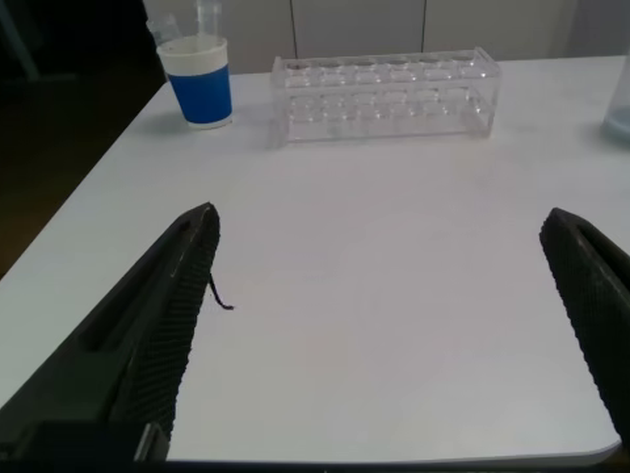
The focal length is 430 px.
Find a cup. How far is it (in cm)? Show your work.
Location: (194, 54)
Opposite edges: (191, 35), (198, 127)
Apparent size = sqrt((198 - 191)**2 + (127 - 35)**2) = 92 px
True size ~ 10.1 cm
Distance from the camera = focal length * true size / apparent size = 430 * 10.1 / 92 = 47.2 cm
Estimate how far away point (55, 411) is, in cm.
6.2
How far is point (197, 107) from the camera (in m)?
0.494
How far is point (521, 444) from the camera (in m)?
0.218
